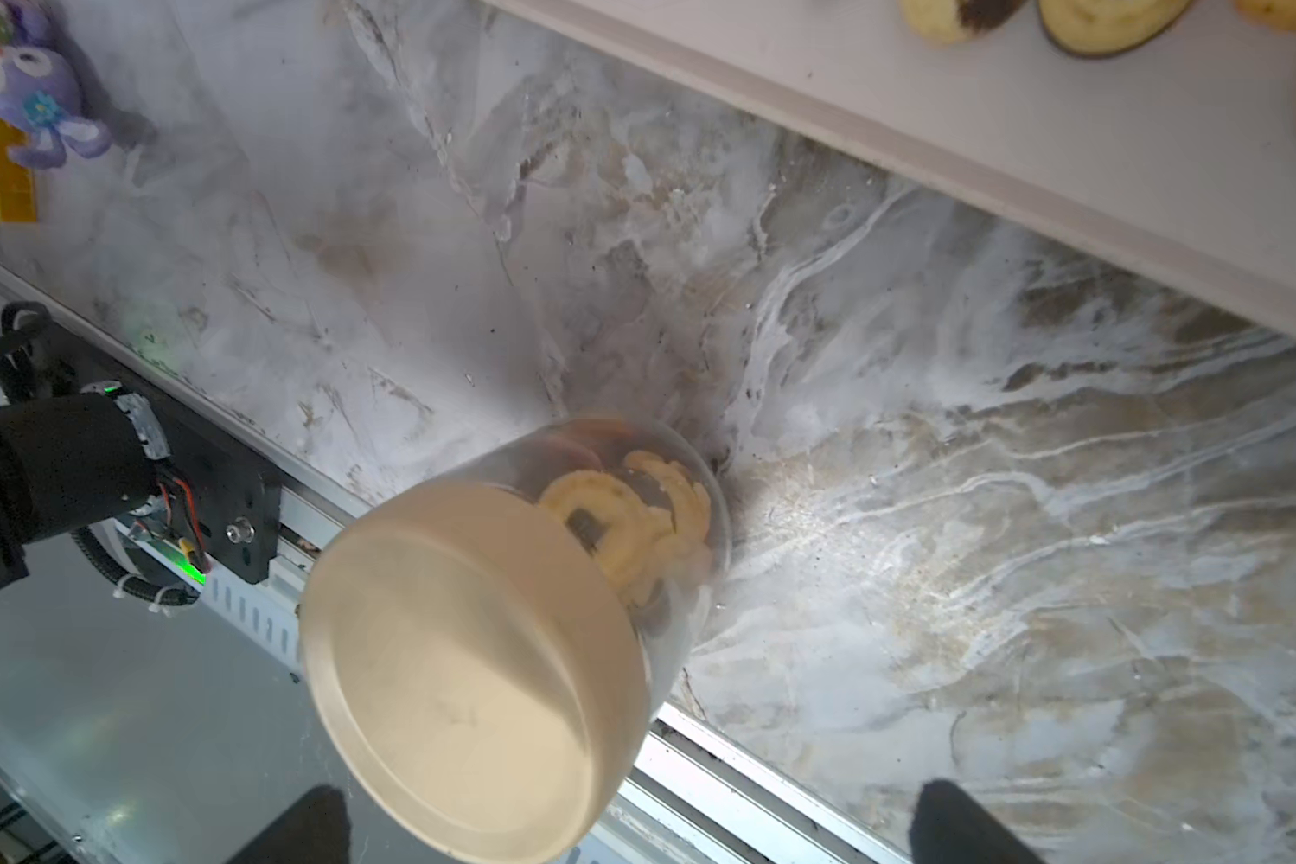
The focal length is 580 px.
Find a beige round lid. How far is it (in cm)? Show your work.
Pixel: (475, 665)
Edges: (372, 511), (582, 835)
Span in pixels = √((582 − 372)² + (835 − 511)²) = 386 px
Physical span ≈ 7.4 cm
Distance from the camera = focal length × physical span / span in pixels = 580 × 7.4 / 386 = 11.1 cm
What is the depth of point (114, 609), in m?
0.405
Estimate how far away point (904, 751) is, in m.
0.205
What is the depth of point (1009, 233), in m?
0.153
